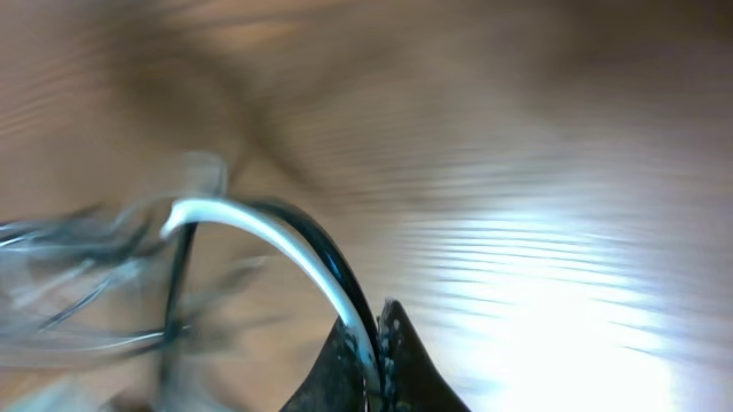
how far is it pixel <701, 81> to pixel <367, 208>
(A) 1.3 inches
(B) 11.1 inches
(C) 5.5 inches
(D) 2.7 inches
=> (C)
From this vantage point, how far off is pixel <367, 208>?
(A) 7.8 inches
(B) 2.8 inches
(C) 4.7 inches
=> (A)
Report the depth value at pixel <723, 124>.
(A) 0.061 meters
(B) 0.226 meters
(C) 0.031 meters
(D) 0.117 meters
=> (D)
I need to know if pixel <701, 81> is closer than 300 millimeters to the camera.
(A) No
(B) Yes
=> (B)
